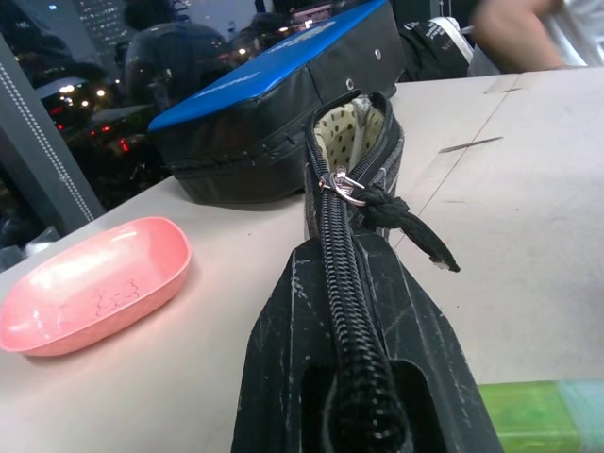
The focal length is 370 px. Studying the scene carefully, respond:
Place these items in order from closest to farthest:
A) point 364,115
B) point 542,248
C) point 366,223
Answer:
point 366,223 → point 364,115 → point 542,248

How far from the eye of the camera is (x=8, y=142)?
622 mm

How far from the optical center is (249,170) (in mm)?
368

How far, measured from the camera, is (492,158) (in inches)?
14.67

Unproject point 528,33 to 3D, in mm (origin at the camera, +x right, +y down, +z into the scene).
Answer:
(417, -361, 683)

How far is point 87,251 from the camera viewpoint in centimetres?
34.9

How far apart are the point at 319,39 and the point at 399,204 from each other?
389 mm

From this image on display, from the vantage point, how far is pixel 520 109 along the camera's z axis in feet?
1.50

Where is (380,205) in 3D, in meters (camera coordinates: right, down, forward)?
(0.019, -0.005, 0.090)

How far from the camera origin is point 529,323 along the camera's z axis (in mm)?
202

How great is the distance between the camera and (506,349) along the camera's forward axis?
0.631 ft

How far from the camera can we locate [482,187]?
0.33 metres

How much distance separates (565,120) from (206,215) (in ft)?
1.34

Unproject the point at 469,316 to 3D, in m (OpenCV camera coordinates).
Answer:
(0.097, 0.052, 0.217)

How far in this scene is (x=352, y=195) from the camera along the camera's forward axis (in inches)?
3.58

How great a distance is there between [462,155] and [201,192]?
0.29 m

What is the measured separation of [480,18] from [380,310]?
2.852ft

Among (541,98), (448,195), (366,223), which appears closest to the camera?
(366,223)

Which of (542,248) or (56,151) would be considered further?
(56,151)

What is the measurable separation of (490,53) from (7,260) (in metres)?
1.01

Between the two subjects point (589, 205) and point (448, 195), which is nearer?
point (589, 205)

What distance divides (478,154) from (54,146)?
2.203ft
